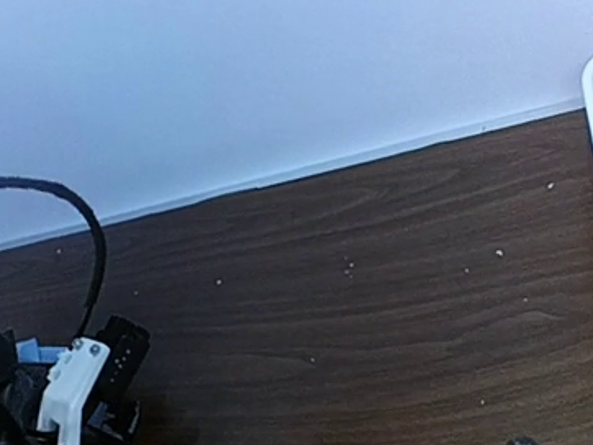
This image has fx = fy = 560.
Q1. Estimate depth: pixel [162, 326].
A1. 55.9 centimetres

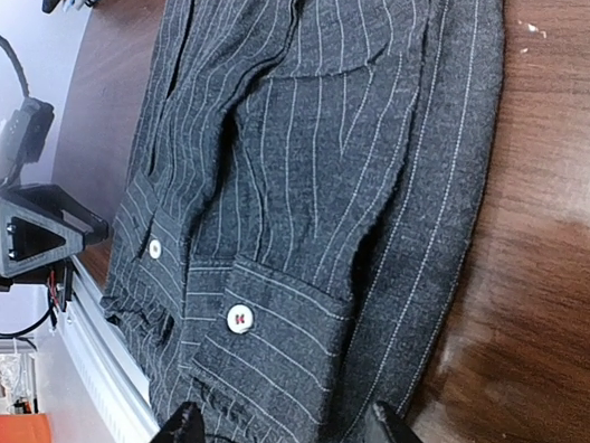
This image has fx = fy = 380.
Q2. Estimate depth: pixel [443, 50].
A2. 10.5 centimetres

